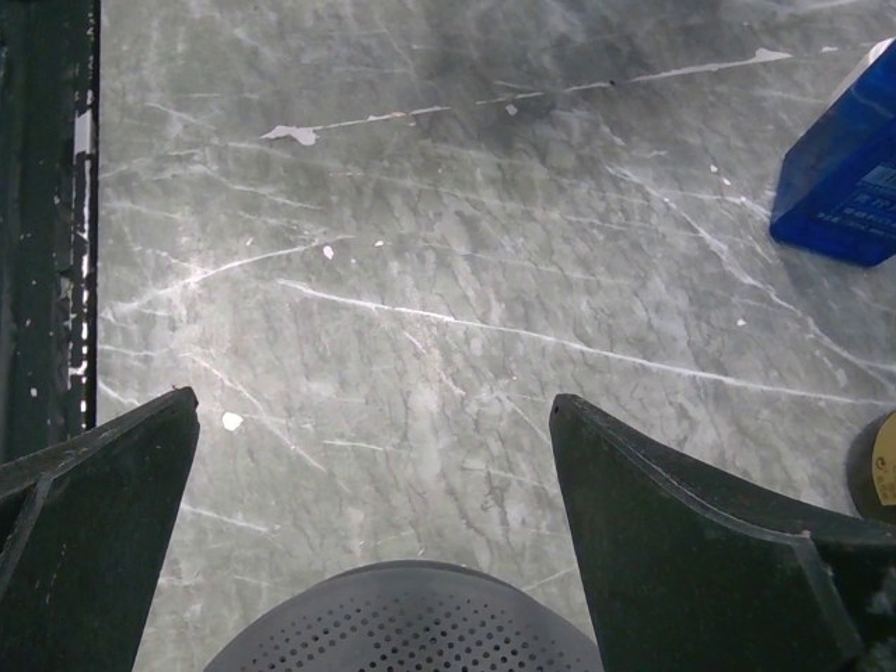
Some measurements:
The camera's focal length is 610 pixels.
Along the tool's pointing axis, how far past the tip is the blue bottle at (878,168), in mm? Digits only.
143

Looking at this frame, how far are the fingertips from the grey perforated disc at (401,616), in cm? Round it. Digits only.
11

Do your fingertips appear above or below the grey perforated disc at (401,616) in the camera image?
above

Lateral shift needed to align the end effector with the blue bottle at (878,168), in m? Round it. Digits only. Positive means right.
0.22

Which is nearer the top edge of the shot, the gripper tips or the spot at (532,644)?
the gripper tips

